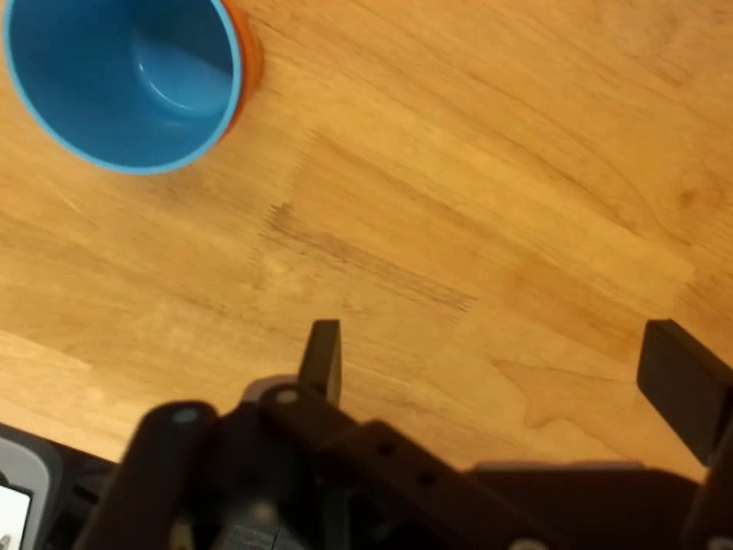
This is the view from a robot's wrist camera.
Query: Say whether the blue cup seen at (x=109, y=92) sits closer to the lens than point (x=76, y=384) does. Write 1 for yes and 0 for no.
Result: 1
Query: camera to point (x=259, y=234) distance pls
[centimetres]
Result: That's 33.2 cm.
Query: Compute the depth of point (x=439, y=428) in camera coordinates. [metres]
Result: 0.382 m.
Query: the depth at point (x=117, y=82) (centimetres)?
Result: I'd estimate 26.9 cm.
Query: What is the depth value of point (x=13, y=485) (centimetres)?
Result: 77.5 cm from the camera.
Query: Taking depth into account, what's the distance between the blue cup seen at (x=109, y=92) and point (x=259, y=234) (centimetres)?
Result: My estimate is 10.7 cm.
